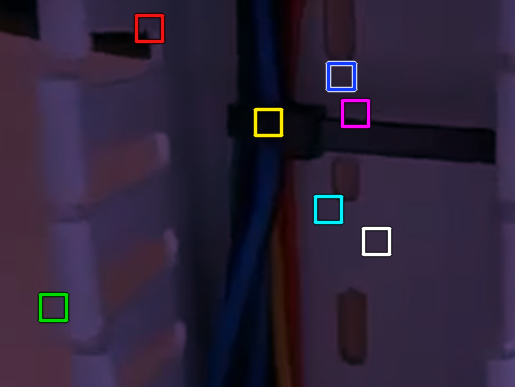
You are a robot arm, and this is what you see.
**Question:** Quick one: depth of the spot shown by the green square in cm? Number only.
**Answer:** 13.4

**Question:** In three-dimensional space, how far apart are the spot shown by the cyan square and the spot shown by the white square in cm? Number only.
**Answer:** 0.9

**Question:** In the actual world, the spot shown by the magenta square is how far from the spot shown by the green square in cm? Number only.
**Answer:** 6.3

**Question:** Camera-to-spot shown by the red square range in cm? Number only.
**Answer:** 9.5

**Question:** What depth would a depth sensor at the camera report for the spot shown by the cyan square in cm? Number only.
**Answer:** 11.3

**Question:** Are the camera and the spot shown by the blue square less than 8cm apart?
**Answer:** No.

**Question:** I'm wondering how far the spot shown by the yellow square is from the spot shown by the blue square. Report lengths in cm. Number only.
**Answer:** 1.3

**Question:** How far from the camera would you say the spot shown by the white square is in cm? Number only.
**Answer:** 11.1

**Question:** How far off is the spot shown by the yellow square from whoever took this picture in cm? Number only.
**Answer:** 10.5

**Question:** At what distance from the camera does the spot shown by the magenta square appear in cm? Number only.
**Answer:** 10.9

